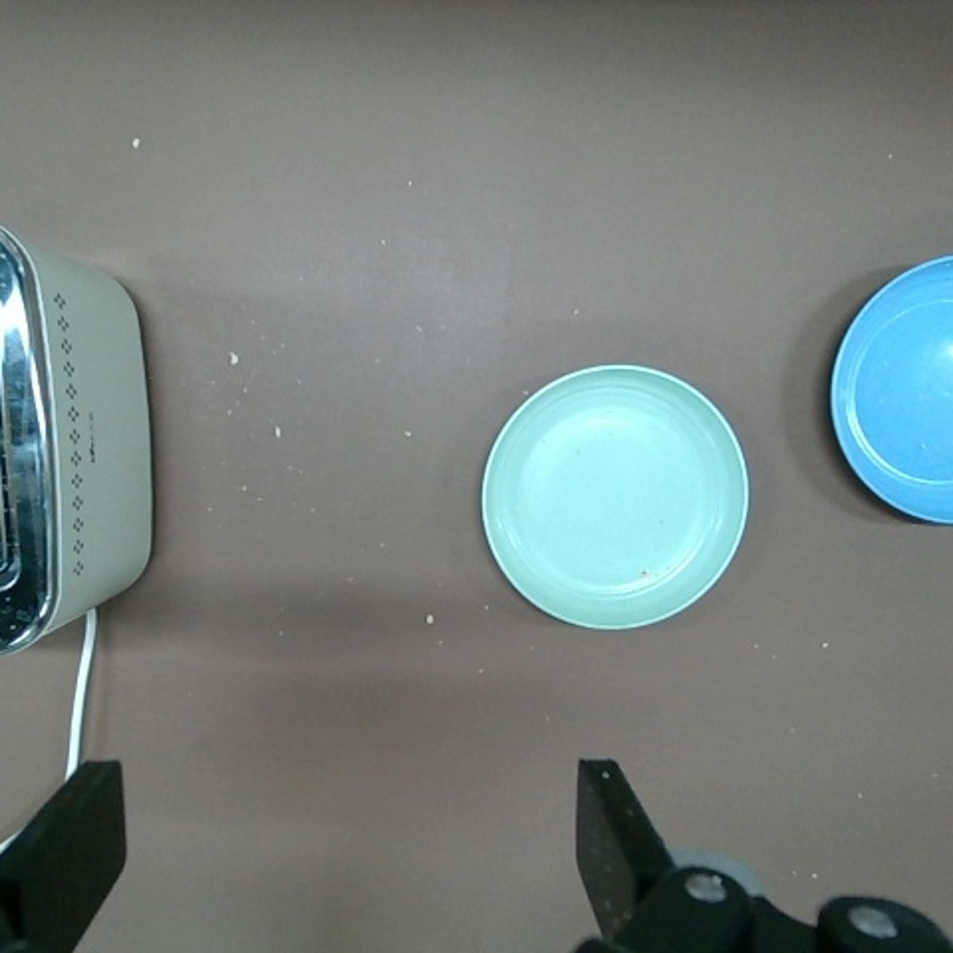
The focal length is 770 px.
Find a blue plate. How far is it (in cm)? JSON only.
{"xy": [932, 378], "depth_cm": 57.2}
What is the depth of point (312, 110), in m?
0.572
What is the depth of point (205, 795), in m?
0.619
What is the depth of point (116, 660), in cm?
61.1
